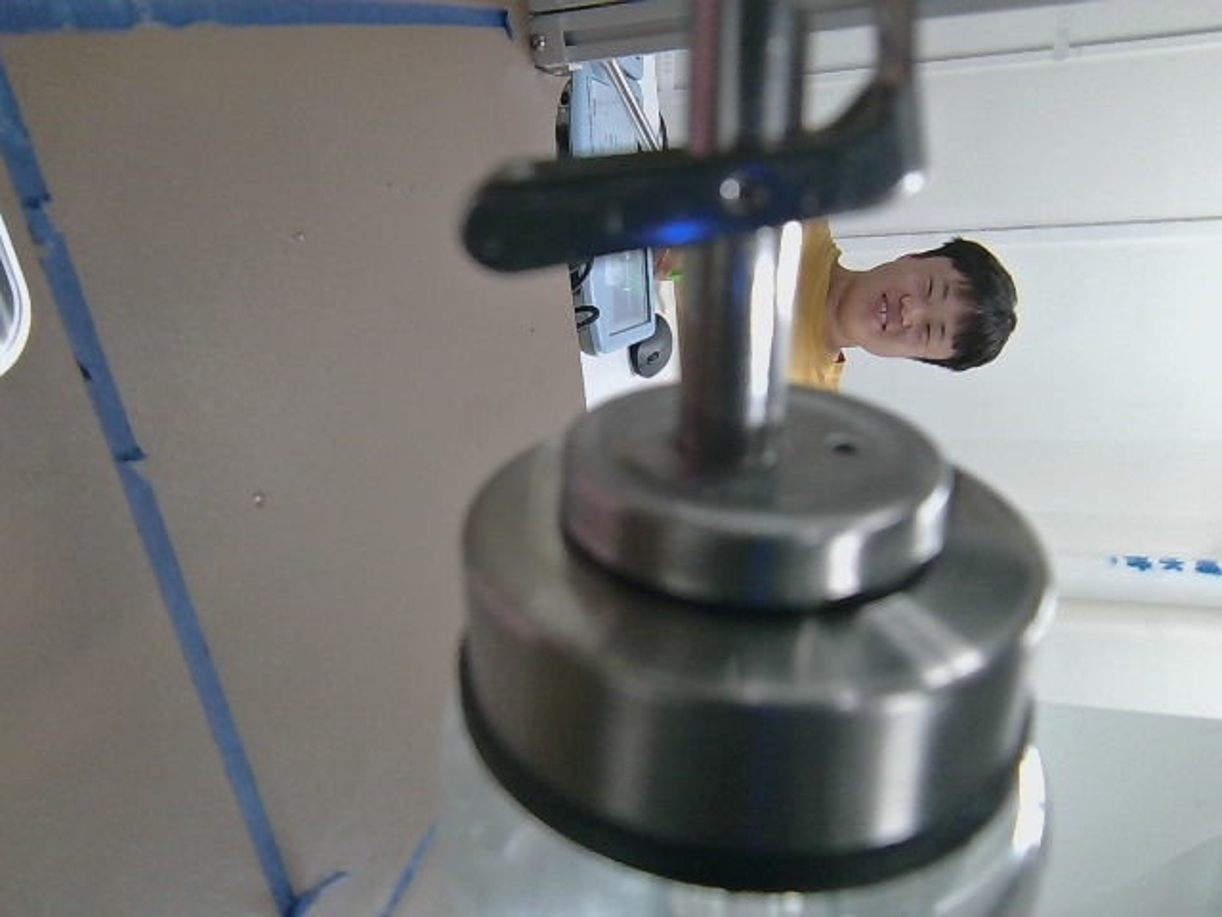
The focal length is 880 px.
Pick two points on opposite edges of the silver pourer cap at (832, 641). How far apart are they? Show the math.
Actual size ≈ 10.2 cm
Edges: (466, 636), (1032, 644)
Apparent size = √((1032 − 466)² + (644 − 636)²) = 566 px
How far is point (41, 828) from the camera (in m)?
0.252
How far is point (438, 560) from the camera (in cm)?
46.9
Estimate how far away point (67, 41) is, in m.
0.254
